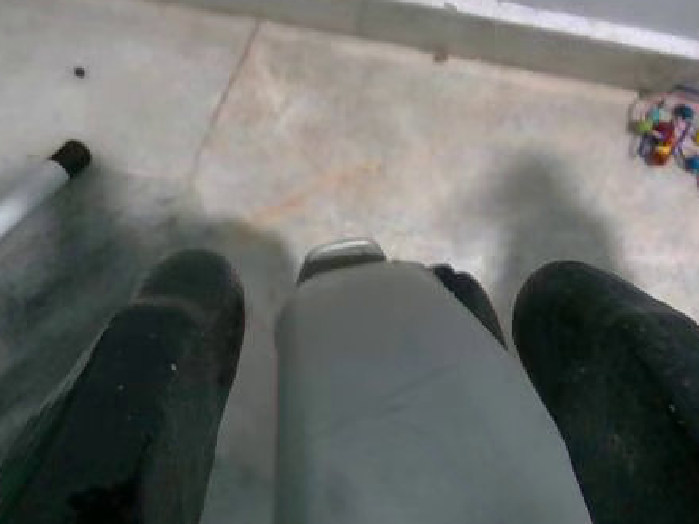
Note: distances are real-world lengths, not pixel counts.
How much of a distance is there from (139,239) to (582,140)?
44.4 centimetres

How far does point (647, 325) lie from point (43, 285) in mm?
619

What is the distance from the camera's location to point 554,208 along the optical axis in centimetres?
63.8

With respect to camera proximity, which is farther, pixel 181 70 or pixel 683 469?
pixel 181 70

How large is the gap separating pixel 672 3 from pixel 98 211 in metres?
0.533

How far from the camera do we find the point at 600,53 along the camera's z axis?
1.926 feet

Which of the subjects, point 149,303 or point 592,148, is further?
point 592,148

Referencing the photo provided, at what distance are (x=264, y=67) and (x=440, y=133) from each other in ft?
0.607

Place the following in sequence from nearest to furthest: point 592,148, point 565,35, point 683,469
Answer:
point 683,469, point 565,35, point 592,148

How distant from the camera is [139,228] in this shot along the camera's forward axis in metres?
0.612

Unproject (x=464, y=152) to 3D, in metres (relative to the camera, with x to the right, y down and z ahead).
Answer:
(0.112, -0.108, 0.636)

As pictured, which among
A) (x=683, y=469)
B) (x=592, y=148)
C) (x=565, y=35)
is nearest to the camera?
(x=683, y=469)

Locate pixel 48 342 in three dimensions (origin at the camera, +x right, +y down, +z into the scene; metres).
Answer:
(-0.281, 0.075, 0.601)

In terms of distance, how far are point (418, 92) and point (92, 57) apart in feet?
1.058

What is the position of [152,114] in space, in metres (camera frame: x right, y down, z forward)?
(-0.192, -0.143, 0.620)

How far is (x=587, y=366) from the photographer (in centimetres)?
8.2

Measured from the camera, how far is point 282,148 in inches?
24.61

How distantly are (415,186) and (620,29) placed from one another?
0.228 meters

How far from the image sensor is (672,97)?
2.092 feet

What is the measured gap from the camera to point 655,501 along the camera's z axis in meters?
0.069

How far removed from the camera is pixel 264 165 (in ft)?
2.044

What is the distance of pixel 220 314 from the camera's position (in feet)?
0.281

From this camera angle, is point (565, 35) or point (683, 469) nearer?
point (683, 469)
